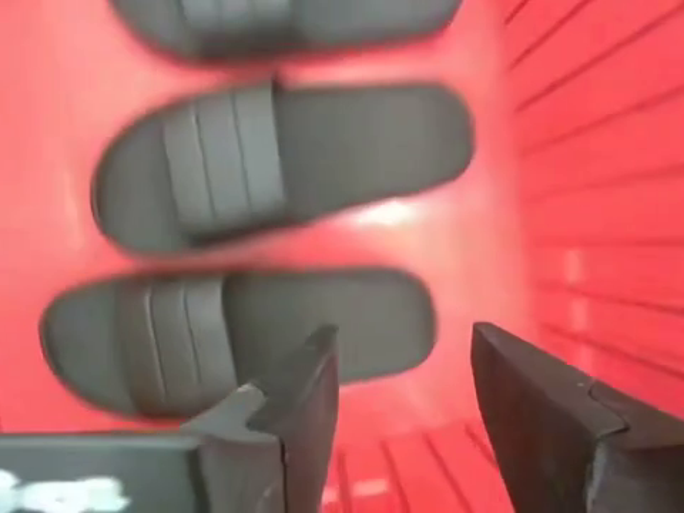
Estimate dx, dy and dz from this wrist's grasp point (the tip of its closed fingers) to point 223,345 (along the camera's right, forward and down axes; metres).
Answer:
(-0.089, 0.179, 0.036)

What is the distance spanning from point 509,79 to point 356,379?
0.25 m

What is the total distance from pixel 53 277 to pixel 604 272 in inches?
14.31

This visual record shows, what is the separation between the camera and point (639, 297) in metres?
0.25

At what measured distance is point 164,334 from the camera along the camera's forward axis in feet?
0.95

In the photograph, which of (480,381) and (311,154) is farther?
(311,154)

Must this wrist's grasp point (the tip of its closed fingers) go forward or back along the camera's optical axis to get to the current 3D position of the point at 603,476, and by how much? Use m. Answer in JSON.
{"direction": "back", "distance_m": 0.052}

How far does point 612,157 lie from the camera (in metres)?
0.25

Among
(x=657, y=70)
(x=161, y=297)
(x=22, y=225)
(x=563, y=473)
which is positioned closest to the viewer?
(x=563, y=473)

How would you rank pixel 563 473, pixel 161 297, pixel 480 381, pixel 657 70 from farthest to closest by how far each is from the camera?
pixel 161 297
pixel 657 70
pixel 480 381
pixel 563 473

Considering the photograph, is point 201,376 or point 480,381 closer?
point 480,381

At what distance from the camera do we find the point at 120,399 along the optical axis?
301 mm

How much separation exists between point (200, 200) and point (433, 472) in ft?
0.73

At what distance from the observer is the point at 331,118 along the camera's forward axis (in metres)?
0.31

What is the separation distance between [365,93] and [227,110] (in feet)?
0.31

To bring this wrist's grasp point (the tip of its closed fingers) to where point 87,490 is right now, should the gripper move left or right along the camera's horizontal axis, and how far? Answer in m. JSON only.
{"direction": "left", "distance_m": 0.036}

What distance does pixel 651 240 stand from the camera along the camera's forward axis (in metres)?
0.23

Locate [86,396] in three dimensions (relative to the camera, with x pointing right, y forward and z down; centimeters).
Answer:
(-16.6, 30.7, 9.1)

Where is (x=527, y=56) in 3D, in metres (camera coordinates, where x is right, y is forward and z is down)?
(0.133, 0.324, -0.144)

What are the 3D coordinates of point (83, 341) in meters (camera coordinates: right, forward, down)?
(-0.165, 0.302, 0.054)

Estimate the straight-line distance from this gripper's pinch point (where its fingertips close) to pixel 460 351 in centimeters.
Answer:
26.0

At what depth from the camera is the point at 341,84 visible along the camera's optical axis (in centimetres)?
30.6

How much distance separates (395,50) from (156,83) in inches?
6.74

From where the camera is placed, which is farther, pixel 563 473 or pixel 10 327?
pixel 10 327

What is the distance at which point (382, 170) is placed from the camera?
312mm

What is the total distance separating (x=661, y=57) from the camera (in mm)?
209

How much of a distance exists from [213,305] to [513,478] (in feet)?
0.77
